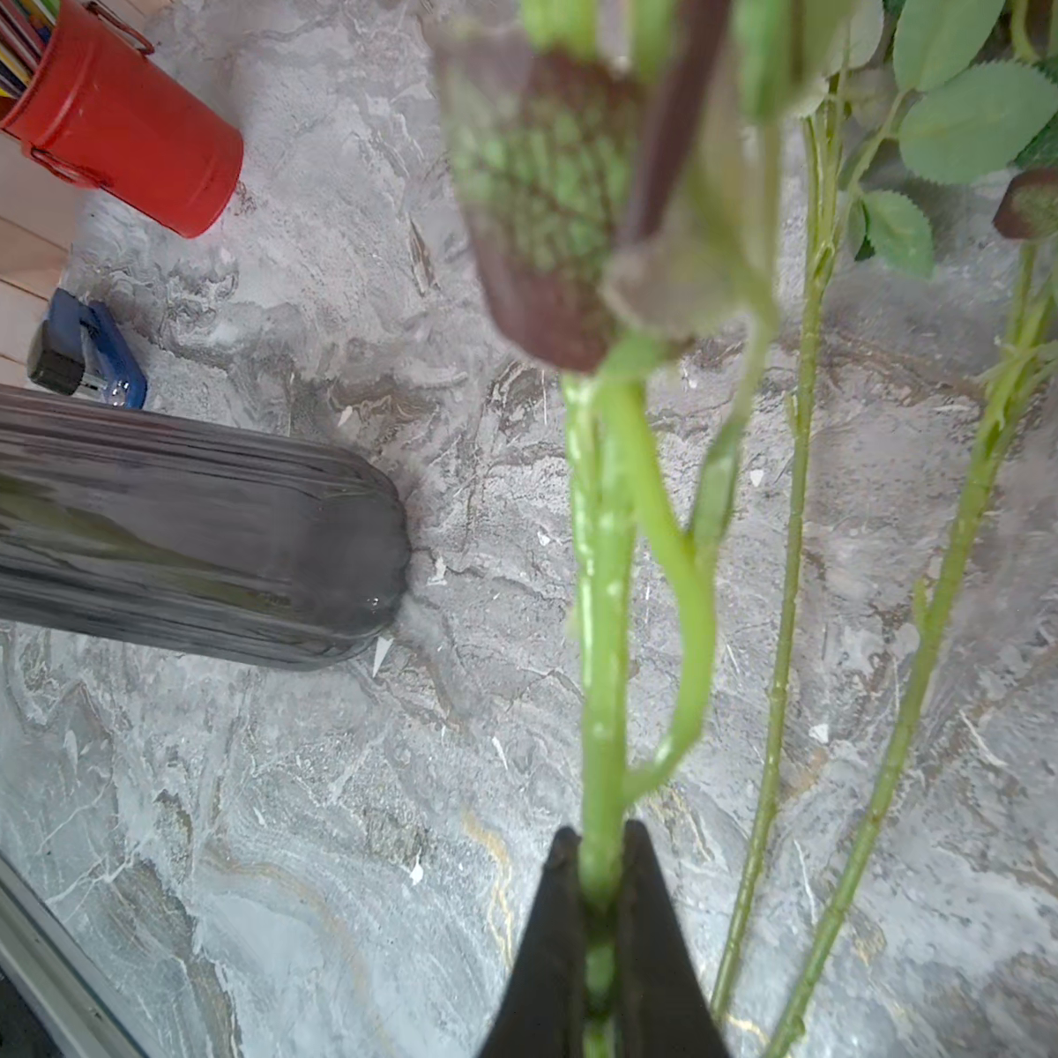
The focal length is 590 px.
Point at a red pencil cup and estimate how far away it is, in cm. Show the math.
Location: (105, 119)
Edge pixels: (83, 186), (166, 74)
Span in pixels = sqrt((166 - 83)^2 + (186 - 74)^2) = 139 px
Physical span: about 9.5 cm
Depth = focal length * physical span / span in pixels = 590 * 9.5 / 139 = 40.3 cm
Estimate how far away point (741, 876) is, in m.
0.201
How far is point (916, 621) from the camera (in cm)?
19.1
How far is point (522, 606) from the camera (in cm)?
26.3
